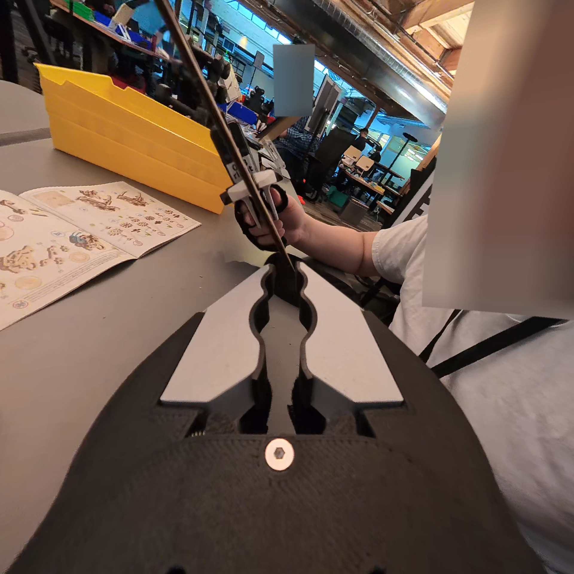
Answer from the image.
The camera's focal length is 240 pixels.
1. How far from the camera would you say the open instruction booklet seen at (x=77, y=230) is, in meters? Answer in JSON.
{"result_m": 0.258}
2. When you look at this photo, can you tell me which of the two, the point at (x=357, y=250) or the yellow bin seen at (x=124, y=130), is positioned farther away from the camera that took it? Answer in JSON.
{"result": "point at (x=357, y=250)"}
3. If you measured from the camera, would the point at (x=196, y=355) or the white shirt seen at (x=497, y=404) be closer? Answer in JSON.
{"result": "point at (x=196, y=355)"}
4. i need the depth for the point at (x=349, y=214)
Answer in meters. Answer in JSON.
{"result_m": 4.363}
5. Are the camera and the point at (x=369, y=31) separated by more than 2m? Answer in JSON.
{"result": true}
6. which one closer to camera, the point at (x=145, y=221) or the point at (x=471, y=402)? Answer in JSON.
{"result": "point at (x=471, y=402)"}
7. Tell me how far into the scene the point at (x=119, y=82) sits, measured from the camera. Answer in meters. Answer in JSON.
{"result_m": 3.327}
